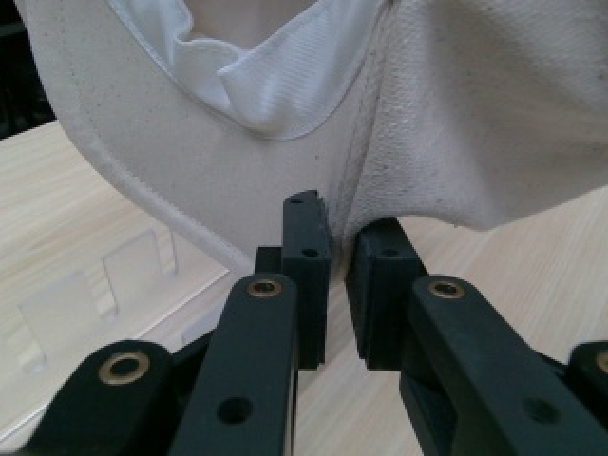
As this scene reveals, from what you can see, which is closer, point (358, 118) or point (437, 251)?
point (358, 118)

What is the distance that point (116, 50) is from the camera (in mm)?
146

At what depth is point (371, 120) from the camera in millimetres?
83

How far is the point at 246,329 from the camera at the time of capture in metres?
0.065

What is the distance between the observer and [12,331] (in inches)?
7.15

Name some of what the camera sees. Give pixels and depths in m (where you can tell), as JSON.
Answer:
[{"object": "bag", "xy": [519, 114]}, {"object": "table", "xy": [18, 228], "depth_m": 0.308}]

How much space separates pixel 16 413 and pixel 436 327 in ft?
0.736

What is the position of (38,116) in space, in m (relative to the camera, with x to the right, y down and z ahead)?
(-0.615, -0.258, 0.954)

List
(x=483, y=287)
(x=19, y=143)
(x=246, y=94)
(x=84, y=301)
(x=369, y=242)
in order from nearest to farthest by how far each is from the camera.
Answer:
(x=369, y=242)
(x=246, y=94)
(x=84, y=301)
(x=483, y=287)
(x=19, y=143)

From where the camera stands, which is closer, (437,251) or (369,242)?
(369,242)

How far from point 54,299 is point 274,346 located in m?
0.168

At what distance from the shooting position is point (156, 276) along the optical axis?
23.7 cm

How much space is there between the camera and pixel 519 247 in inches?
12.11

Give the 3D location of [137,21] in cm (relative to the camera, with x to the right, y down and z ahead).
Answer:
(-5.8, -7.2, 14.4)

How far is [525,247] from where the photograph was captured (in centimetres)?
30.8

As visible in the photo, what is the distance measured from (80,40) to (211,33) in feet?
0.148

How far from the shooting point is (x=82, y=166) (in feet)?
1.209

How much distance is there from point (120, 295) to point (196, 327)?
0.049 meters
